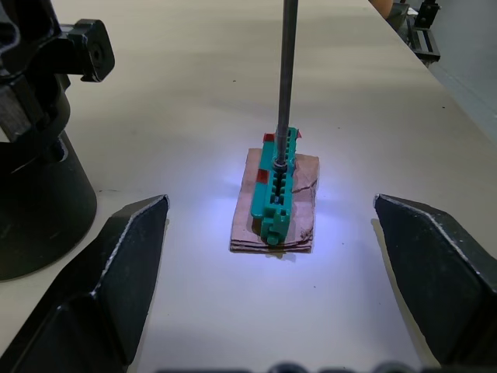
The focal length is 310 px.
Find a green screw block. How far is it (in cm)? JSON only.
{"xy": [272, 200], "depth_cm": 9.2}
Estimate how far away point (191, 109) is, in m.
0.16
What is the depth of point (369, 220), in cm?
10.8
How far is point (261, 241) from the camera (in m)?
0.10
